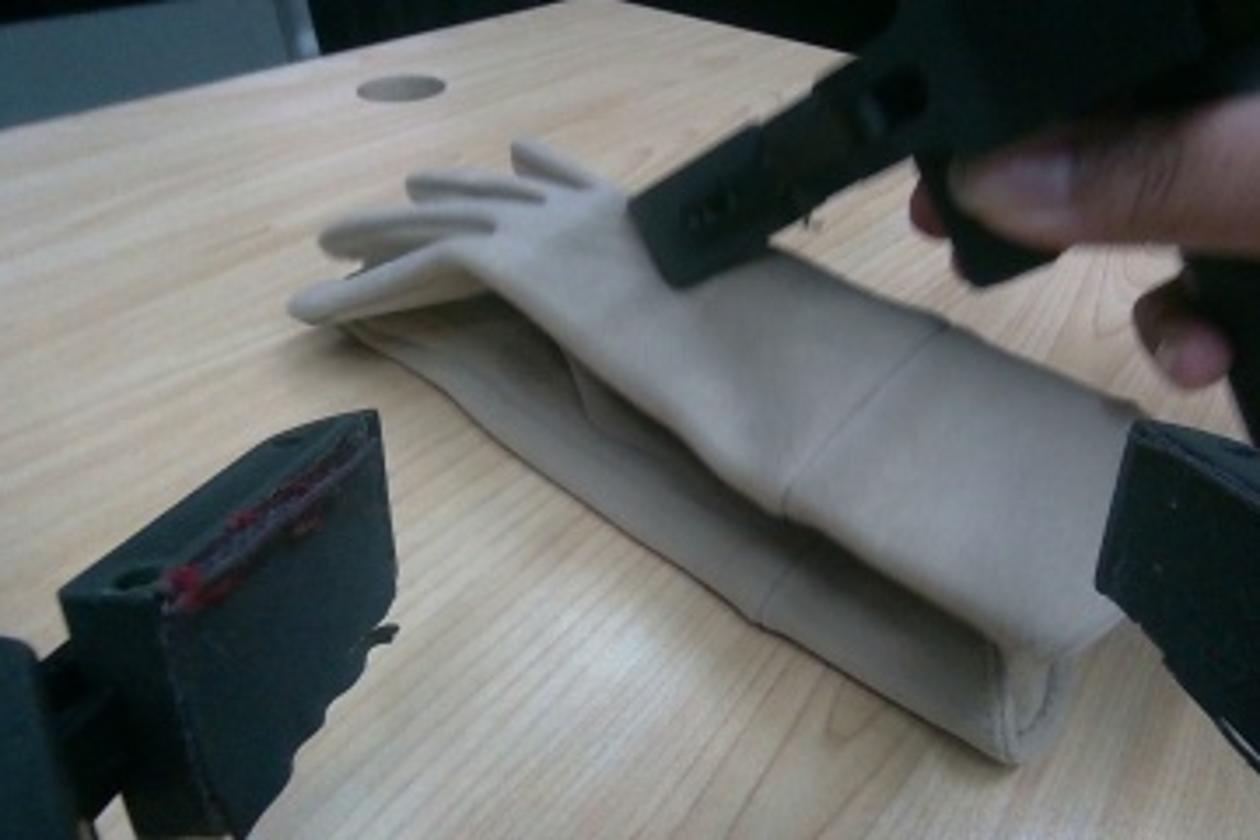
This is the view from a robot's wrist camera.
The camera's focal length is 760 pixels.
- Could you tell me whether the beige glove would fit into a gap 10 centimetres wide?
- Yes.
